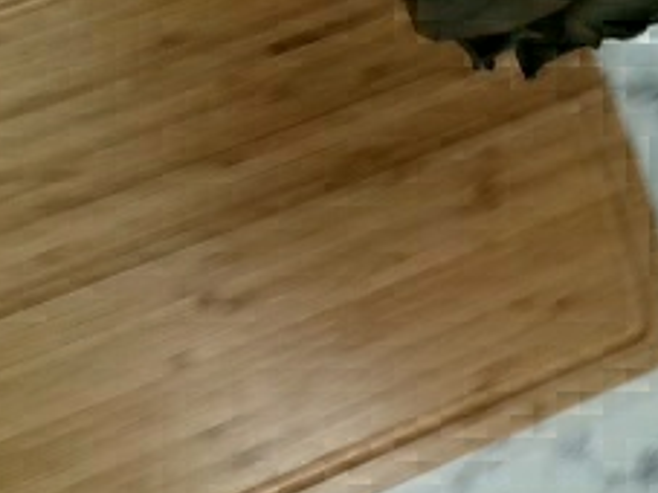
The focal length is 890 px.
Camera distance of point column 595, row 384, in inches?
16.8 in

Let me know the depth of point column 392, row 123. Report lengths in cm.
43.3 cm

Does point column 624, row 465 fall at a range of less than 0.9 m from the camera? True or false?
true

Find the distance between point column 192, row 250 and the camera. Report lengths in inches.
16.5 in

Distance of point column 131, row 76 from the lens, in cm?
43.1 cm

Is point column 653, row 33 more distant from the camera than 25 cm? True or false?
true

